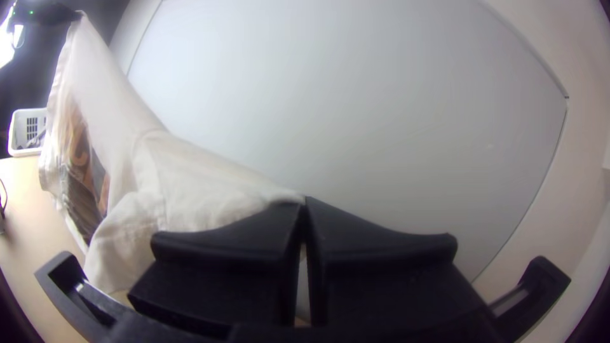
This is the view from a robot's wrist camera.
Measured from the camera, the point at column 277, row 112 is 0.621 meters away.
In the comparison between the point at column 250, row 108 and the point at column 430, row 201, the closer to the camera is the point at column 430, row 201.
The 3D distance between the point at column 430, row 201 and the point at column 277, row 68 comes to 0.587 meters.
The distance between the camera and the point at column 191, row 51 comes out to 0.707 meters.
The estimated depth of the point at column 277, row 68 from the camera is 0.616 meters.
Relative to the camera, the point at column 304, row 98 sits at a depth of 0.600 meters.
